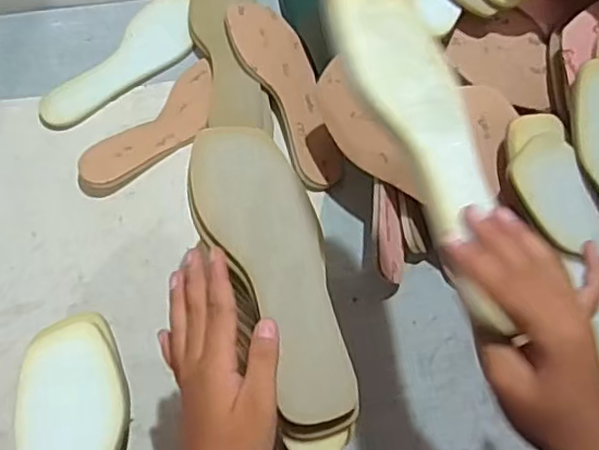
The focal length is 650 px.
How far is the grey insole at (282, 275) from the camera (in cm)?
47.5
